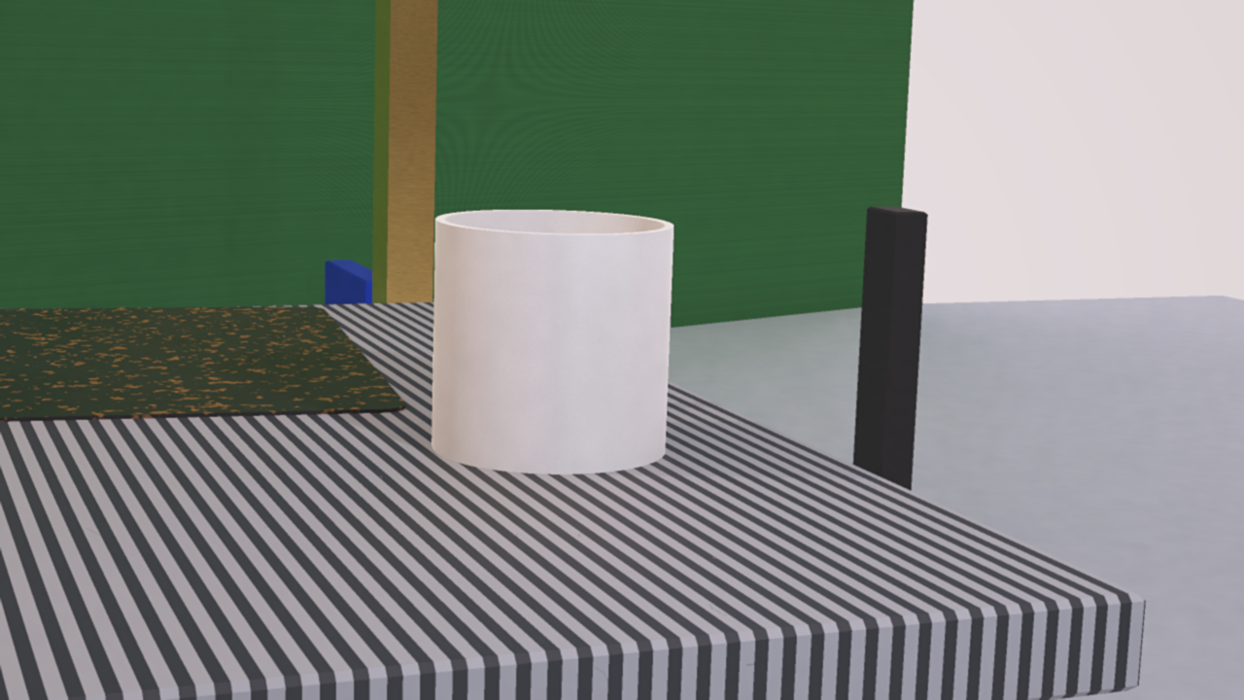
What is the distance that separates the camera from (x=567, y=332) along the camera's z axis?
2.096ft

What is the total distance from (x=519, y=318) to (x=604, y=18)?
4630 millimetres

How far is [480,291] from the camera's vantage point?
0.643m

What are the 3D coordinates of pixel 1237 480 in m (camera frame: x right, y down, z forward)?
(1.231, 0.261, 3.812)

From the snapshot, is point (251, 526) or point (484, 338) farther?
point (484, 338)

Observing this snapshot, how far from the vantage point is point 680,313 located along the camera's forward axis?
18.162ft

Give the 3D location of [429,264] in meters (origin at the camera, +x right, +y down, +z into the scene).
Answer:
(-0.260, -0.115, 2.570)

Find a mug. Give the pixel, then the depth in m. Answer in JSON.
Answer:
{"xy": [551, 340], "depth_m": 0.639}

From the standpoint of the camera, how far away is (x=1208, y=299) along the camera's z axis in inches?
257.06

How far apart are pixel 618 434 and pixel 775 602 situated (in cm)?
15.4

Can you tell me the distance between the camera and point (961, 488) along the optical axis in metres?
3.666

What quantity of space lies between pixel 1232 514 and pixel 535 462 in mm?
3122

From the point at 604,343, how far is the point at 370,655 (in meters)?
0.209

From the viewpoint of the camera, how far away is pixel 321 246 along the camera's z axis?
184.52 inches

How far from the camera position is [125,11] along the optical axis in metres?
4.256

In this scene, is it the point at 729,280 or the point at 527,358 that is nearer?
the point at 527,358

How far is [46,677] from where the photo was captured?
43.4 cm

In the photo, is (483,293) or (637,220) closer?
(483,293)
